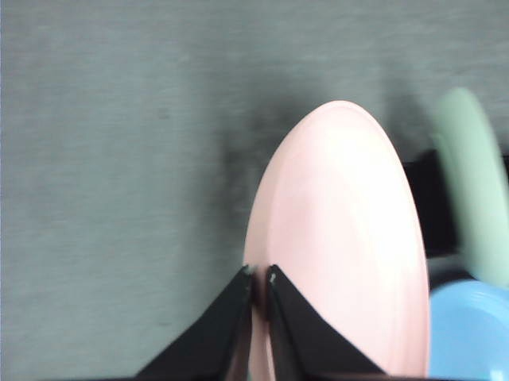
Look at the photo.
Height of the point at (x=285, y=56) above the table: 0.0 cm.
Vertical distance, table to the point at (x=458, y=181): 15.9 cm.
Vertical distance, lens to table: 42.1 cm.
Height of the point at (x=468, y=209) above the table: 15.8 cm.
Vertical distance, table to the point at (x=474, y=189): 17.2 cm.
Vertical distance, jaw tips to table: 29.5 cm.
